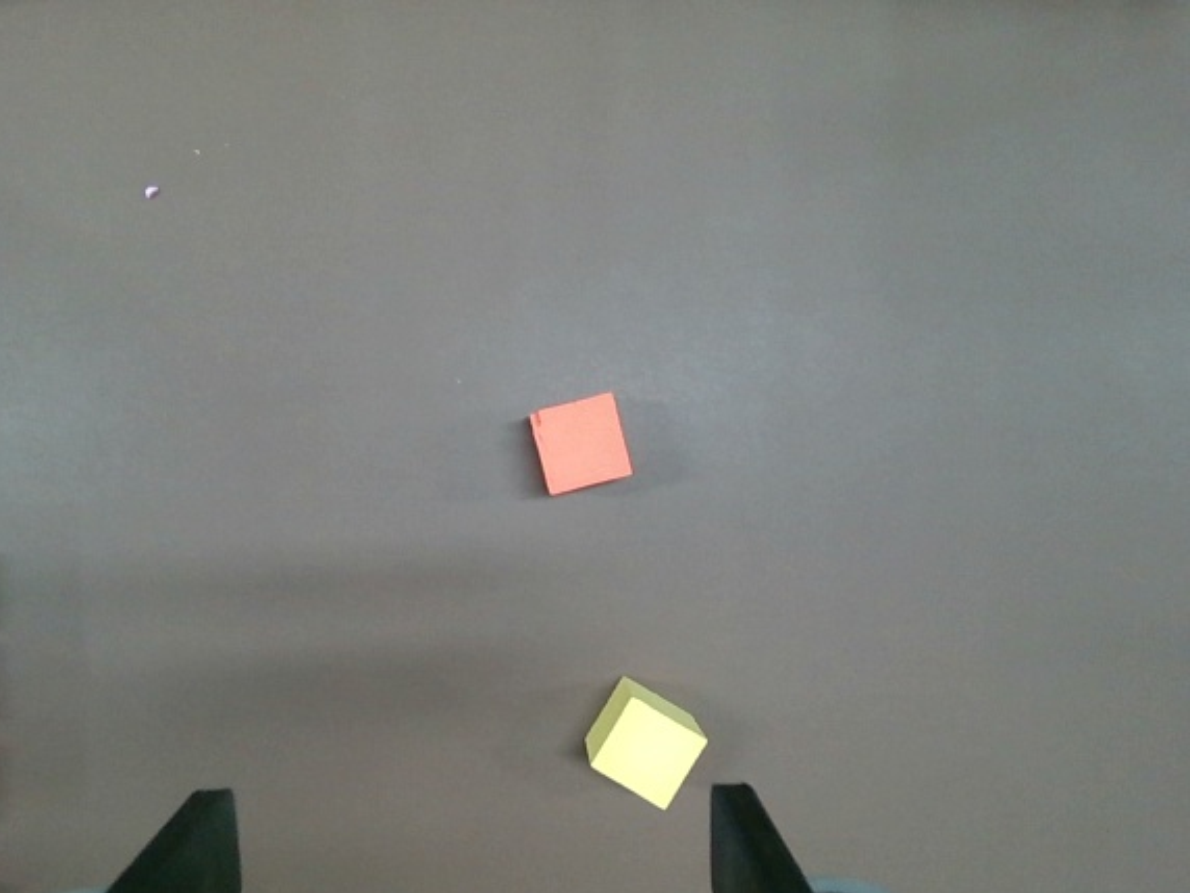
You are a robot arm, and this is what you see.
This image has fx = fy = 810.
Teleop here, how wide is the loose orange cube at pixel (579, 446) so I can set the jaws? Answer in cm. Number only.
6.0
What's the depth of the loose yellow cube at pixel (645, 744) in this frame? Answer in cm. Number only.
57.1
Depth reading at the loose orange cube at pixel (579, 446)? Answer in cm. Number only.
55.5
